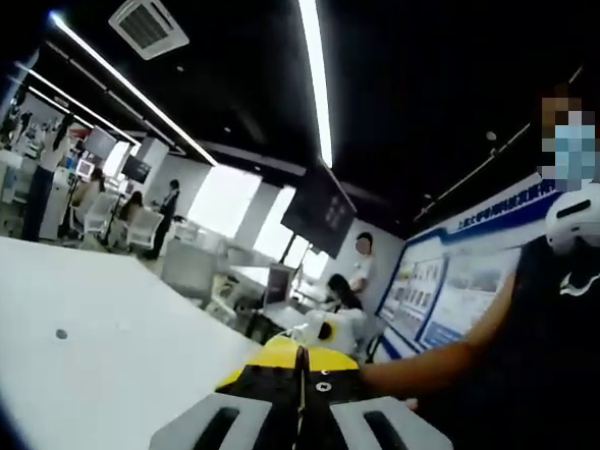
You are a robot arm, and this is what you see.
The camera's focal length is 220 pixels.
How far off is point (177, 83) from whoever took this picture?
Somewhere near 2607mm.

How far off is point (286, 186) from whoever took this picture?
Somewhere near 5420mm.

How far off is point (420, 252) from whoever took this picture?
Somewhere near 3299mm.

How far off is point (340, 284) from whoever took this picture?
Somewhere near 1834mm.

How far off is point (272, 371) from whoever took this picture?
Somewhere near 74mm.

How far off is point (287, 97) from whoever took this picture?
Somewhere near 2513mm.

